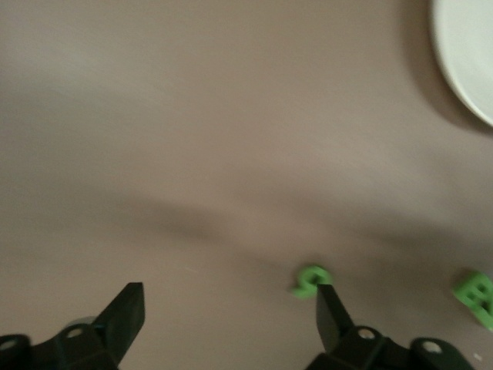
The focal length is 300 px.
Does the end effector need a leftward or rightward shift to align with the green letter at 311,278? right
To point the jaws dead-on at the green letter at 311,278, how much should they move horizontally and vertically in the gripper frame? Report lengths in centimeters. right 6.5, then down 2.5
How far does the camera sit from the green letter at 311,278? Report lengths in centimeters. 26.1
